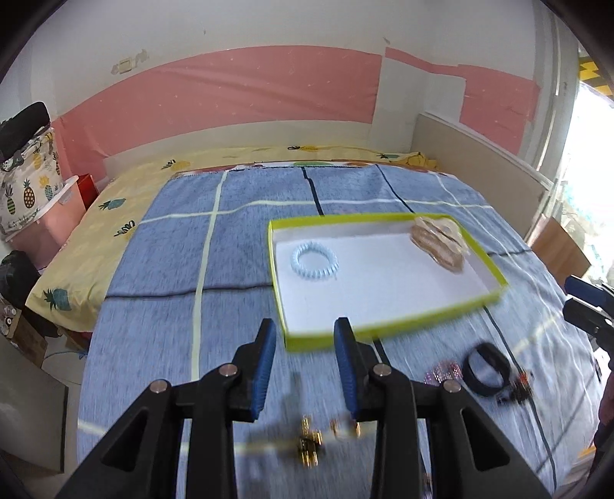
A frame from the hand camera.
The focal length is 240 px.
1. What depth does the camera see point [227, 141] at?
1.176 metres.
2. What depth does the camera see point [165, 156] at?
1.139 metres.
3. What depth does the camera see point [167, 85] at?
0.846 metres.
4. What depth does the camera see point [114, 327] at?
0.184 metres.
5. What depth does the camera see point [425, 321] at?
0.195 metres.
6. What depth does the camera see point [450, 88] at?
0.849 metres.
